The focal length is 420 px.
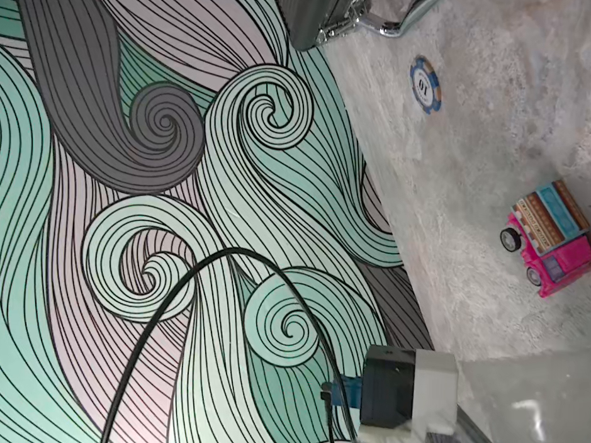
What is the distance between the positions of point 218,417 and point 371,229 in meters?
0.358

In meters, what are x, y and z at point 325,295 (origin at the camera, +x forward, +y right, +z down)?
(0.659, 0.051, 0.108)

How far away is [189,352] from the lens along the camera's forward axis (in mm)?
641

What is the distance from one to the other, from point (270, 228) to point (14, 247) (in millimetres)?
341

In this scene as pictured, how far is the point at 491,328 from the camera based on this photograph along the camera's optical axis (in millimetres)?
376

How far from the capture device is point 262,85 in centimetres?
62.3

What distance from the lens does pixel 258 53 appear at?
0.618 meters

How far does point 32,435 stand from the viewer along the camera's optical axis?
2.038ft

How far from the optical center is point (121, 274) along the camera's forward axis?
0.620m

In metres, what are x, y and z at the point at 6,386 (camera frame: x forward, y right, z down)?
(0.612, -0.391, 0.211)

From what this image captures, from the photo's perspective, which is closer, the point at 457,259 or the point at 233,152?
the point at 457,259

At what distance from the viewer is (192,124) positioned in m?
0.616

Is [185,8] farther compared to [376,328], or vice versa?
[376,328]

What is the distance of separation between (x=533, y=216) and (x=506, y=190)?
0.063 meters

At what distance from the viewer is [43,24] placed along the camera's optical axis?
0.583m

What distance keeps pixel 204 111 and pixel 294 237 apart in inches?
8.39

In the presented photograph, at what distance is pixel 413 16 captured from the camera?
0.922ft

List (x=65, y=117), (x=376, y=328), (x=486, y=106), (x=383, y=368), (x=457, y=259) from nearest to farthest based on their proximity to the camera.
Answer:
(x=383, y=368) → (x=486, y=106) → (x=457, y=259) → (x=65, y=117) → (x=376, y=328)

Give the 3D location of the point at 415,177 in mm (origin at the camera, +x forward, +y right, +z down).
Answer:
(422, 124, -41)

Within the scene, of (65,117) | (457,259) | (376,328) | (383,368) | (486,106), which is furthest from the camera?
(376,328)

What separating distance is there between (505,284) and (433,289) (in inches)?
7.48

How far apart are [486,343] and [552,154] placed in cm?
24.1

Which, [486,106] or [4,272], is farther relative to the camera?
[4,272]
